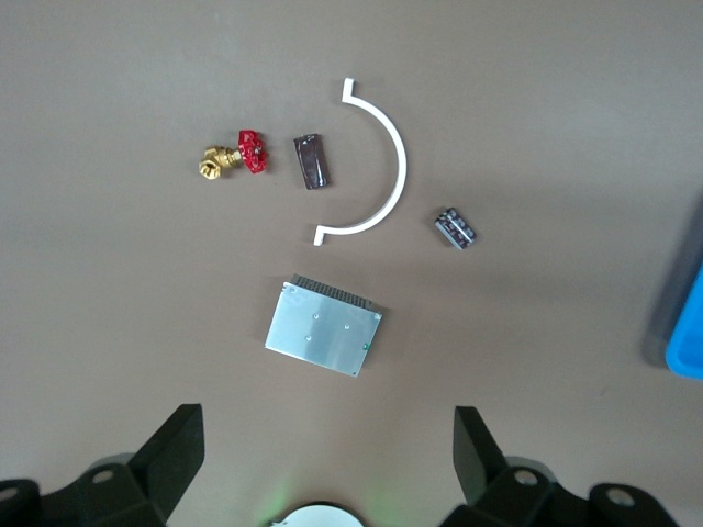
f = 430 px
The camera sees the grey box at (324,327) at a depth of 55.0 cm.
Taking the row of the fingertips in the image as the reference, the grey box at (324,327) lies above it.
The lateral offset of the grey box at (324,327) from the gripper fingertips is 3.0 cm left.
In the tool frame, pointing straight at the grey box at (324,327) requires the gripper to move down.
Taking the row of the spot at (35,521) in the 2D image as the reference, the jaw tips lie above it.
